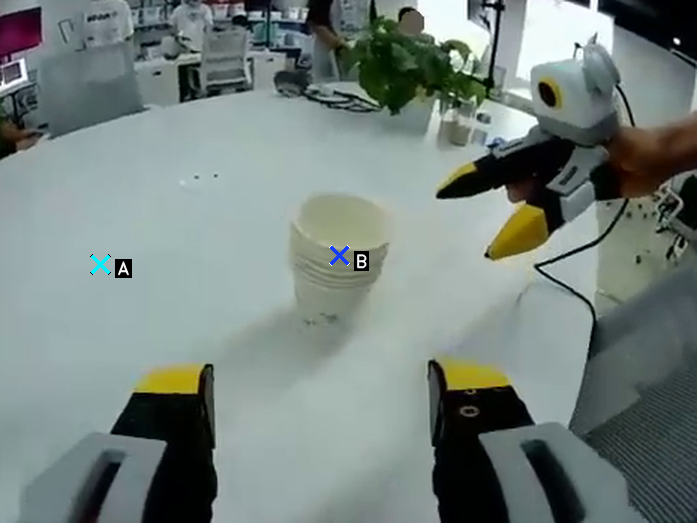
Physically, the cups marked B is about 10 centimetres in length.
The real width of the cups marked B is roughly 7 centimetres.
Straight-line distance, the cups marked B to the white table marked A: 30 centimetres.
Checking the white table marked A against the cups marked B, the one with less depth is the cups.
